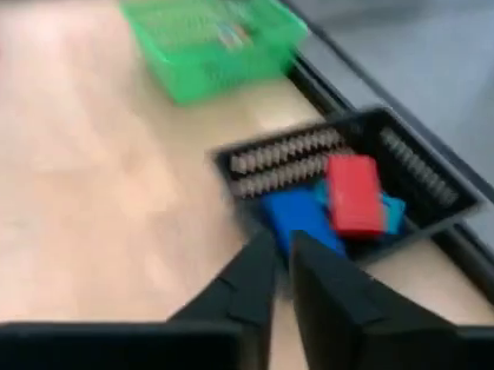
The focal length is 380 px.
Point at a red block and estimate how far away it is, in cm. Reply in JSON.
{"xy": [354, 196], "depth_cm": 27.2}
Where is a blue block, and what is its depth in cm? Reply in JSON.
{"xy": [300, 218], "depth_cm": 27.3}
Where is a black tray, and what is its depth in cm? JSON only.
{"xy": [419, 203], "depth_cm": 28.9}
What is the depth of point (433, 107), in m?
1.80
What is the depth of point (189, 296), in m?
0.25
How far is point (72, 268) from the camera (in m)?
0.25
